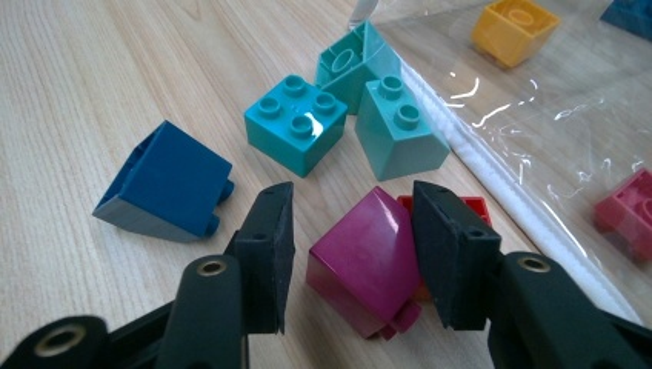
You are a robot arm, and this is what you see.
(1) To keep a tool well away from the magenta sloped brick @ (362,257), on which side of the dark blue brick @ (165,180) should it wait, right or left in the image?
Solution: Left
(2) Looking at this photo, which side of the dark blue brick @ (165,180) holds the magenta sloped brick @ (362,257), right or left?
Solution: Right
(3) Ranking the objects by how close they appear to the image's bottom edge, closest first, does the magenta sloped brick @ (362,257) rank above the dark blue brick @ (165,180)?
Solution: Yes
